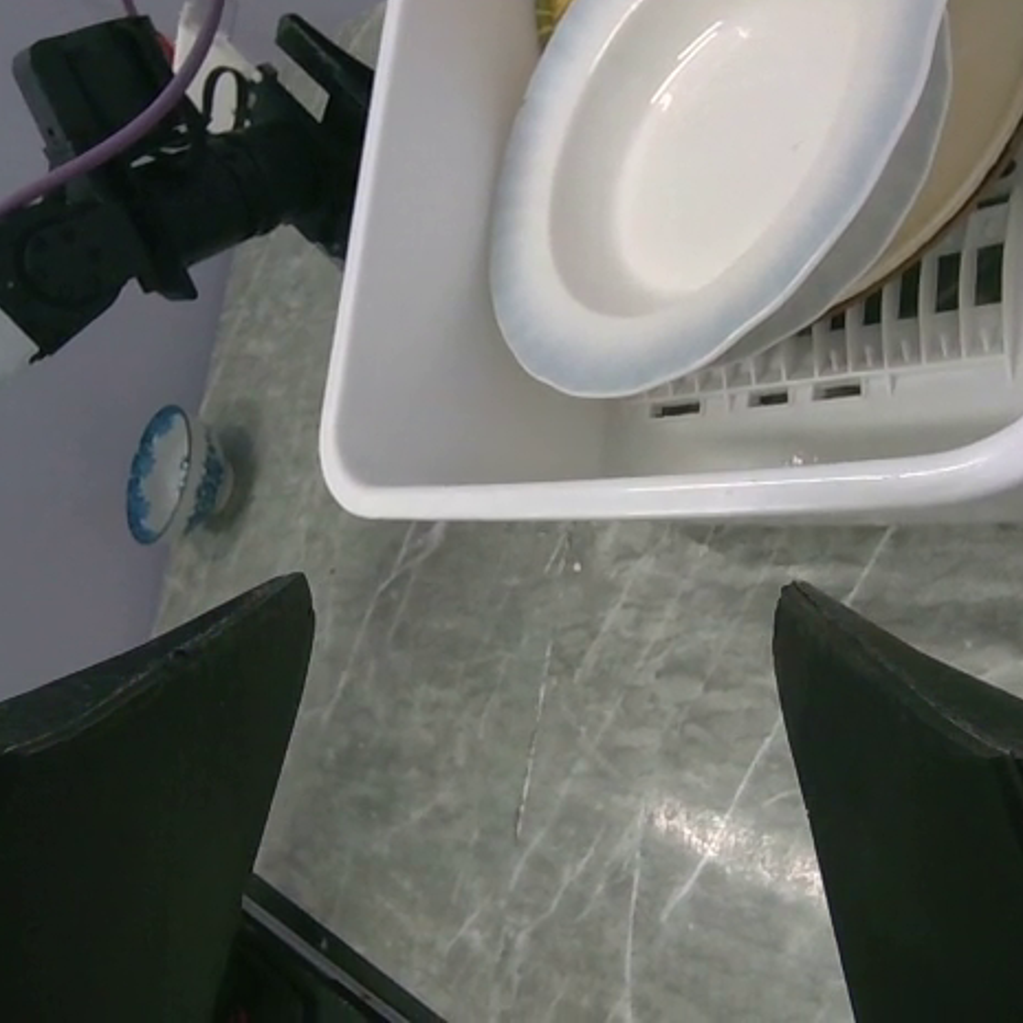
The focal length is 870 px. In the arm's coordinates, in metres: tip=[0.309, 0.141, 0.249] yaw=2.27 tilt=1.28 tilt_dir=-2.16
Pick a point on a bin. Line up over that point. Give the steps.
Bin: pixel (727, 482)
Where the gripper would land: (998, 677)
Offset right in the image ~ -0.004 m
Offset up in the image ~ 0.037 m
Image right, in the arm's axes = (cos(yaw), sin(yaw)) = (cos(2.27), sin(2.27)) = (-0.644, 0.765)
Image up, in the arm's axes = (-sin(yaw), cos(yaw)) = (-0.765, -0.644)
Move = offset right * image right + offset up * image up = -0.004 * (-0.644, 0.765) + 0.037 * (-0.765, -0.644) = (-0.026, -0.027) m
Target = tip + move = (0.309, 0.141) + (-0.026, -0.027) = (0.283, 0.114) m
Distance to move = sqrt((-0.026)**2 + (-0.027)**2) = 0.037 m
Lined up already (within 0.02 m)? 0.037 >= 0.02, so no
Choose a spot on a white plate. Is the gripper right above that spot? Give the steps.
White plate: pixel (727, 166)
Where the gripper would land: (998, 677)
Offset right in the image ~ -0.040 m
Offset up in the image ~ 0.185 m
Image right, in the arm's axes = (cos(yaw), sin(yaw)) = (cos(2.27), sin(2.27)) = (-0.644, 0.765)
Image up, in the arm's axes = (-sin(yaw), cos(yaw)) = (-0.765, -0.644)
Move = offset right * image right + offset up * image up = -0.040 * (-0.644, 0.765) + 0.185 * (-0.765, -0.644) = (-0.116, -0.150) m
Target = tip + move = (0.309, 0.141) + (-0.116, -0.150) = (0.193, -0.009) m
Distance to move = sqrt((-0.116)**2 + (-0.150)**2) = 0.190 m
Lined up (within 0.02 m)? 0.190 >= 0.02, so no
